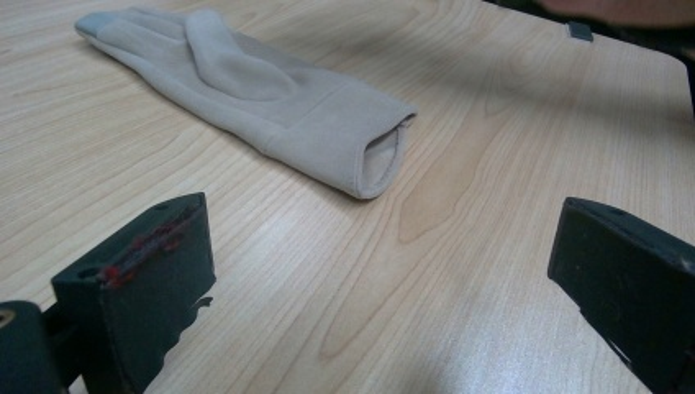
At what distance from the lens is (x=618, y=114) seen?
0.837 feet

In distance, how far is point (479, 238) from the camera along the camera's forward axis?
15.9 cm

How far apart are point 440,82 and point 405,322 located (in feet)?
0.622

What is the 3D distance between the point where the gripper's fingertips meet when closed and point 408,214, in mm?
56

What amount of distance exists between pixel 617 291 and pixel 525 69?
0.269m

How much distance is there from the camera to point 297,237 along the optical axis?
0.490ft

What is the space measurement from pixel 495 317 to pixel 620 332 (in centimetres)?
6.5

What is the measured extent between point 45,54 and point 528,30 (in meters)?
0.408

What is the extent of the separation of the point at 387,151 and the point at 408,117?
36 mm

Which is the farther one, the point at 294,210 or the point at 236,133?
the point at 236,133

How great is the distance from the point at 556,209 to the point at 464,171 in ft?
0.159

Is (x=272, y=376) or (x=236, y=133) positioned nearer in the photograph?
(x=272, y=376)

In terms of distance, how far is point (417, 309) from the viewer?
132mm

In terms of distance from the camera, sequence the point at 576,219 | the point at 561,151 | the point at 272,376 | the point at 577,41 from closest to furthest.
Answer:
1. the point at 576,219
2. the point at 272,376
3. the point at 561,151
4. the point at 577,41

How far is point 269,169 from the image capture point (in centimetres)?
17.7

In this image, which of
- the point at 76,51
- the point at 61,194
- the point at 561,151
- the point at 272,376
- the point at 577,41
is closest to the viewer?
the point at 272,376

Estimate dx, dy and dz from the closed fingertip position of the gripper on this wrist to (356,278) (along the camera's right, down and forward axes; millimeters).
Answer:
(-7, 25, 26)

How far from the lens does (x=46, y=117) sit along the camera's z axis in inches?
7.37

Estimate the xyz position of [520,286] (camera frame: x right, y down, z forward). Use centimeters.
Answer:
(7.1, 3.7, 14.4)

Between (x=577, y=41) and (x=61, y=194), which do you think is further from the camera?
(x=577, y=41)

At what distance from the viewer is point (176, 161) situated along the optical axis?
173 millimetres

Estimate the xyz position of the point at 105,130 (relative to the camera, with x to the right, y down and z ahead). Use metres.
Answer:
(-0.126, -0.035, 0.185)

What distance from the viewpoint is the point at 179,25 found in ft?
0.778

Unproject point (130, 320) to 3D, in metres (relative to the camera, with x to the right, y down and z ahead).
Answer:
(-0.036, 0.021, 0.060)

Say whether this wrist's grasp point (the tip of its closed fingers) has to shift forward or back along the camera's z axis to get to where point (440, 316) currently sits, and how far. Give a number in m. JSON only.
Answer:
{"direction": "forward", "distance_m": 0.019}

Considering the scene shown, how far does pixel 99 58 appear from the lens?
9.29 inches

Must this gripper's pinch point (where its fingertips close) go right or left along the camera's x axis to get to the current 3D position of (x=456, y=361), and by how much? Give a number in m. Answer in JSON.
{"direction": "right", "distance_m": 0.027}
